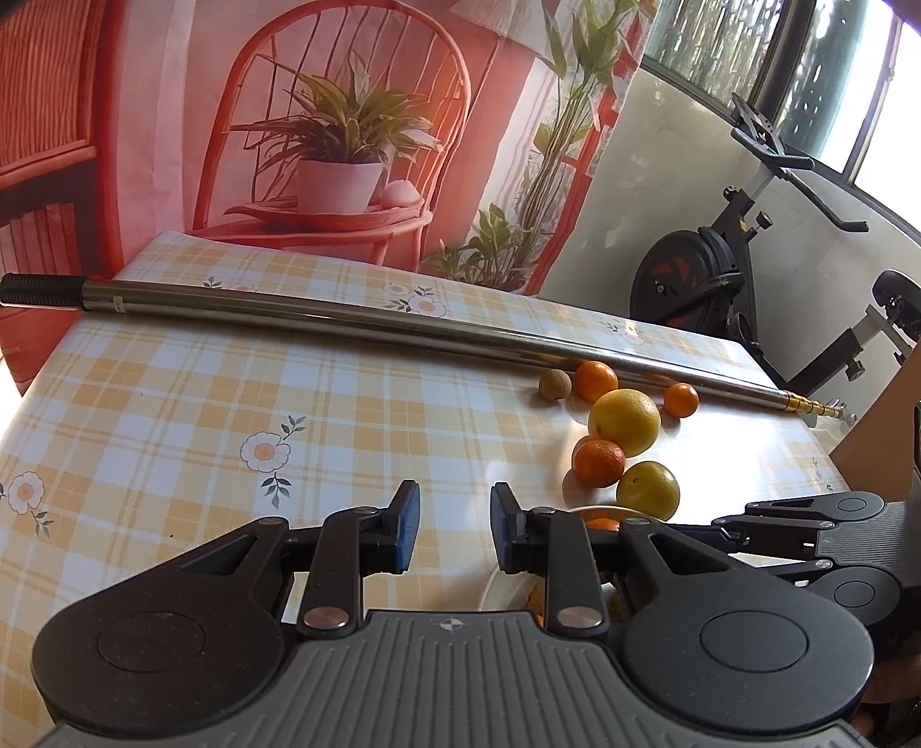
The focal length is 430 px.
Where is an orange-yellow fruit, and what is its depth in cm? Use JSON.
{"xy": [593, 380], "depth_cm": 36.7}
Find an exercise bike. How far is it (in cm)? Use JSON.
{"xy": [695, 284], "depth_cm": 118.6}
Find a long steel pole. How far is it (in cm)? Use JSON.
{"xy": [122, 297], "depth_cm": 27.6}
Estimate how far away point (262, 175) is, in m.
0.479
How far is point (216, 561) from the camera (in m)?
0.075
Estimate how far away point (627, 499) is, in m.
0.273
